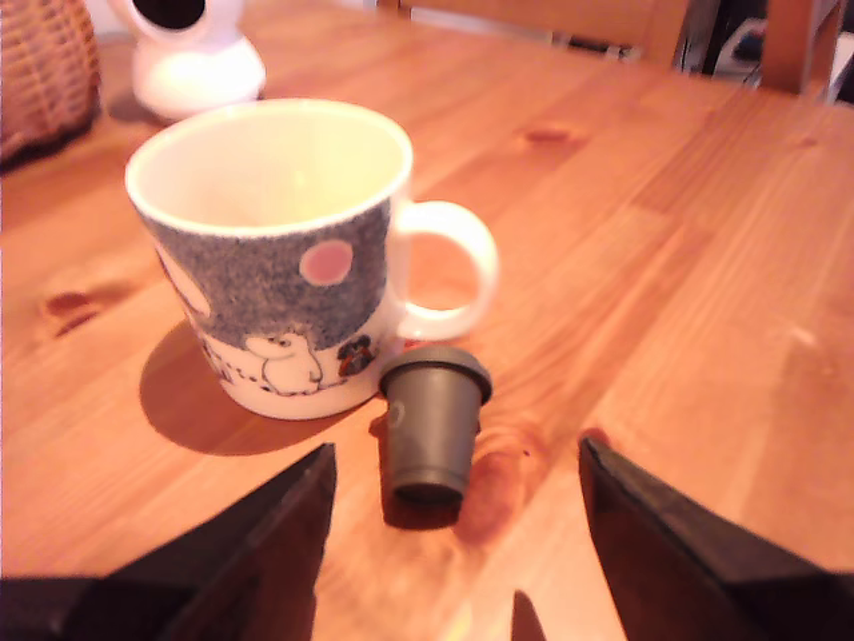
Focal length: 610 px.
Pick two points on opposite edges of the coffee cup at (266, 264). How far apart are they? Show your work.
Actual size ≈ 7.2 cm
Edges: (184, 305), (408, 195)
Size in pixels = √((408 - 184)² + (305 - 195)²) = 250 px
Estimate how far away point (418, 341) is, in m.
0.214
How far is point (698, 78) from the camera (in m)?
0.443
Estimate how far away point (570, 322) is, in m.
0.245
